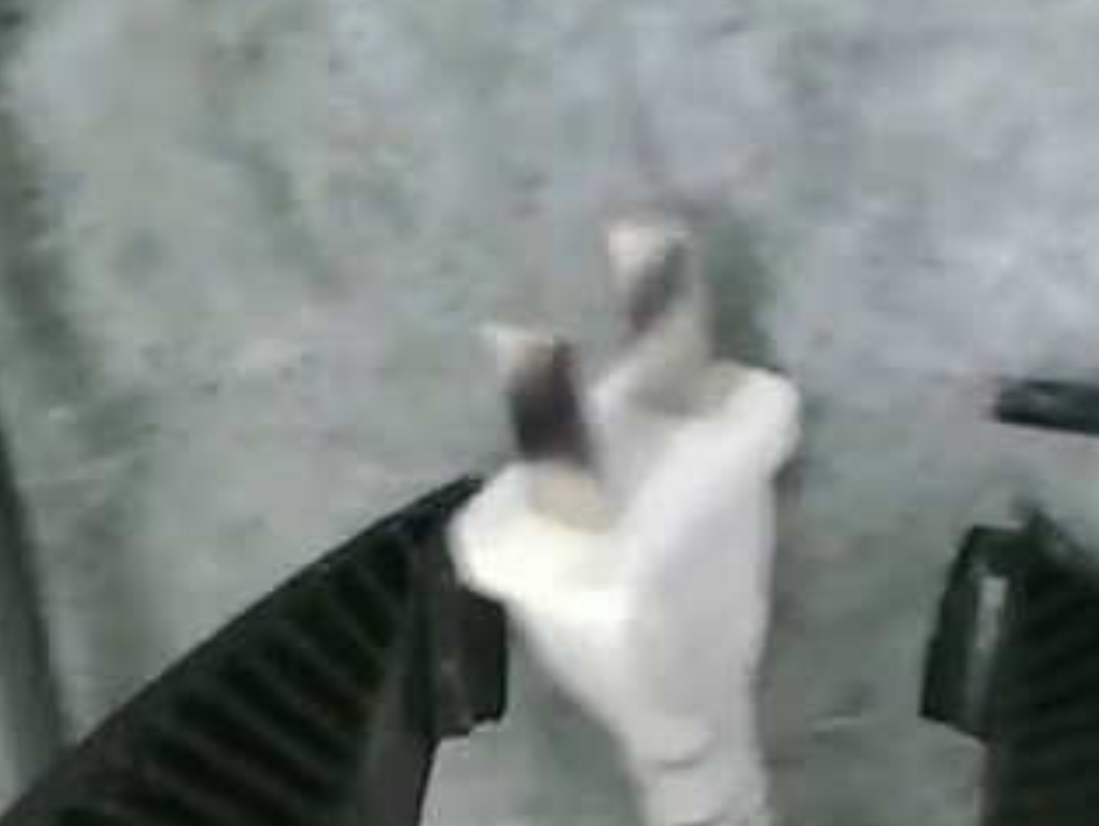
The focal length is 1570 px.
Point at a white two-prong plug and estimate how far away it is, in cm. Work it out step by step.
Location: (621, 537)
Opposite edges: (452, 536), (770, 559)
Size in pixels = √((770 − 452)² + (559 − 536)²) = 319 px
Actual size ≈ 2.3 cm
Distance = focal length × actual size / size in pixels = 1570 × 2.3 / 319 = 11.3 cm
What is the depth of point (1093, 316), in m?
0.108
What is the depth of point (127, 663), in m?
0.130
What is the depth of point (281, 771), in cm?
9.6
